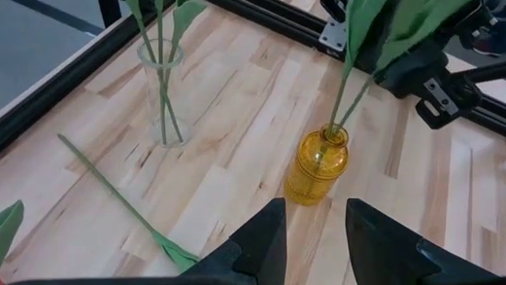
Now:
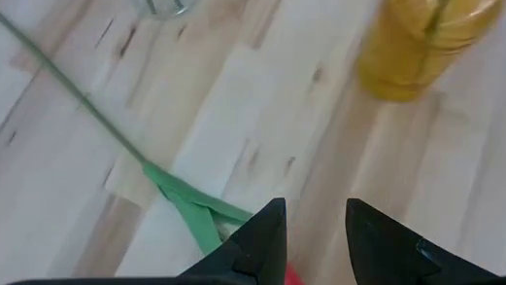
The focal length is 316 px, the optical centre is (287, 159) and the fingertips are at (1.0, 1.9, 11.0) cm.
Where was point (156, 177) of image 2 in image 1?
[161, 240]
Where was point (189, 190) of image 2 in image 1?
[180, 249]
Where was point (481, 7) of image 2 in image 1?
[338, 162]
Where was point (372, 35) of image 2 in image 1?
[291, 168]
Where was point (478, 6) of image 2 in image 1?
[337, 161]
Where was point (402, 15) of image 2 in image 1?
[303, 163]
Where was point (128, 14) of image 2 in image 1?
[148, 142]
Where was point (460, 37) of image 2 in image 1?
[330, 175]
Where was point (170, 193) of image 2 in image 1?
[170, 250]
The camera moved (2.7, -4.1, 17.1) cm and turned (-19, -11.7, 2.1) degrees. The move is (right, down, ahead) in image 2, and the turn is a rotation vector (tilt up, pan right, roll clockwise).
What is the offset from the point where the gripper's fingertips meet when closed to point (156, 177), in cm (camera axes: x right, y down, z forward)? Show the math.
In image 1: (161, 240)
Lens distortion: small
With the camera's turn undone = (161, 240) rotated by (19, 11.7, -2.1) degrees = (235, 135)
Disparity in x = 235 - 156 = 79 px
Pixels from centre = 235 - 287 = -52 px
Depth = (focal length * move right - pixels from centre * move ahead) / disparity = (316 * 2.7 - (-52) * 17.1) / 79 = (853.2 - (-889.2)) / 79 = 1742.4 / 79 = 22.1 cm
Right of the camera = (x - centre x) * depth / focal length = (156 - 287) * 22.1 / 316 = -9.2 cm
Down from the camera = (y - centre y) * depth / focal length = (177 - 159) * 22.1 / 316 = 1.3 cm
Offset = (right, down, depth) - fingertips = (-9.2, 1.3, 22.1) - (1.0, 1.9, 11.0) = (-10.2, -0.6, 11.1) cm
If I closed now, would that point be between the fingertips? no
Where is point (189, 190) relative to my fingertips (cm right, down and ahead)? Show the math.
In image 1: (180, 249)
Lens distortion: small
With the camera's turn undone = (180, 249) rotated by (19, 11.7, -2.1) degrees = (252, 142)
Disparity in x = 252 - 189 = 63 px
Pixels from centre = 252 - 287 = -35 px
Depth = (focal length * move right - pixels from centre * move ahead) / disparity = (316 * 2.7 - (-35) * 17.1) / 63 = (853.2 - (-598.5)) / 63 = 1451.7 / 63 = 23.0 cm
Right of the camera = (x - centre x) * depth / focal length = (189 - 287) * 23.0 / 316 = -7.1 cm
Down from the camera = (y - centre y) * depth / focal length = (190 - 159) * 23.0 / 316 = 2.3 cm
Offset = (right, down, depth) - fingertips = (-7.1, 2.3, 23.0) - (1.0, 1.9, 11.0) = (-8.1, 0.4, 12.0) cm
If I closed now, would that point be between the fingertips? no
